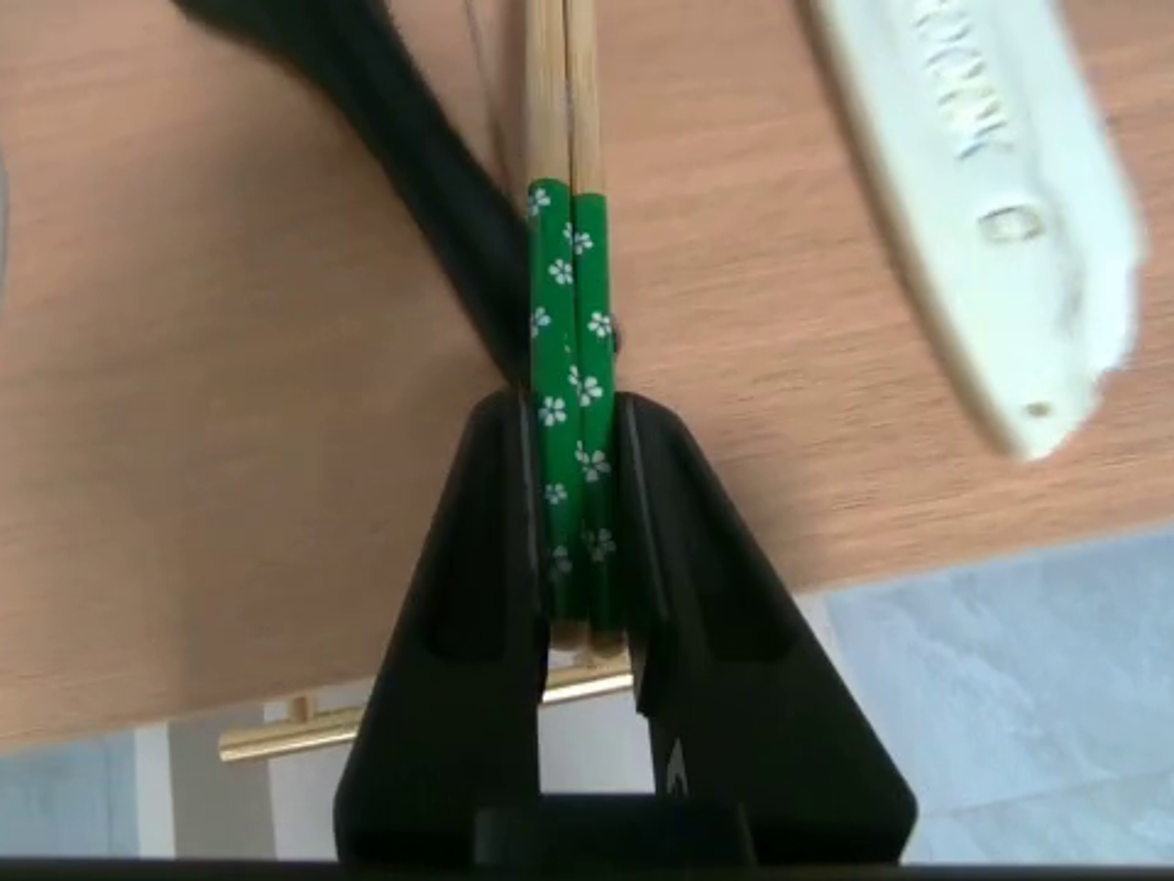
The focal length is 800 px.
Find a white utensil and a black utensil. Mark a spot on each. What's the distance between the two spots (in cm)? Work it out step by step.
White utensil: at (984, 199), depth ≈ 16.0 cm
Black utensil: at (377, 123), depth ≈ 16.6 cm
Offset across the image ≈ 12.5 cm
Depth offset = 16.6 - 16.0 = 0.6 cm
Straight-line distance = √(offset across the image² + depth offset²) = √(12.5² + 0.6²) = 12.5 cm
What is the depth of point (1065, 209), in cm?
16.0
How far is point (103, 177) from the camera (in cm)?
17.6
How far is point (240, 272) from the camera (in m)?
0.172
